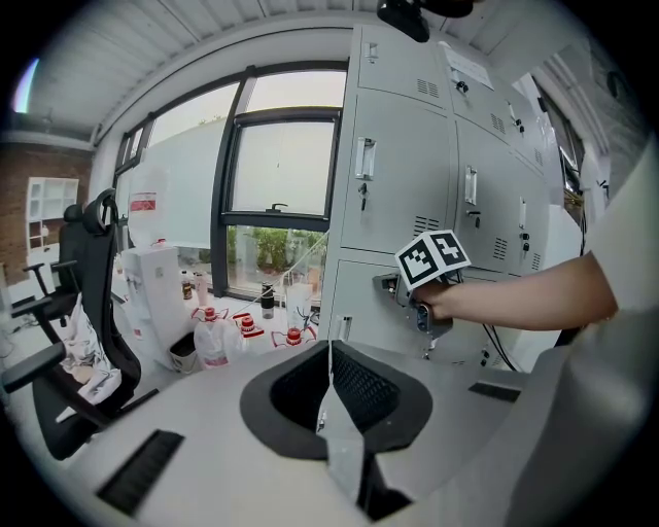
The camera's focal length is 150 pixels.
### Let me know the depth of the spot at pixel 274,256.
1.196 m

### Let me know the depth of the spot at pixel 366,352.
0.089 m

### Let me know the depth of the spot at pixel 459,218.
0.330 m

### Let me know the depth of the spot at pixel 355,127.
0.305 m

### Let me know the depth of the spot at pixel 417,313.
0.242 m

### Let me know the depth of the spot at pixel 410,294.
0.253 m

